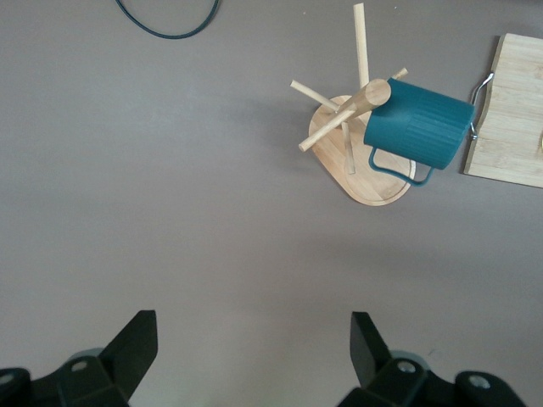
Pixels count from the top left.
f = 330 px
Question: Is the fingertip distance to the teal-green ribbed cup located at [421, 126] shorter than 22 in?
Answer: Yes

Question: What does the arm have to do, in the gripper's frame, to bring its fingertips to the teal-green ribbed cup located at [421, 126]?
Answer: Right 6.5 in, up 5.1 in and forward 7.6 in

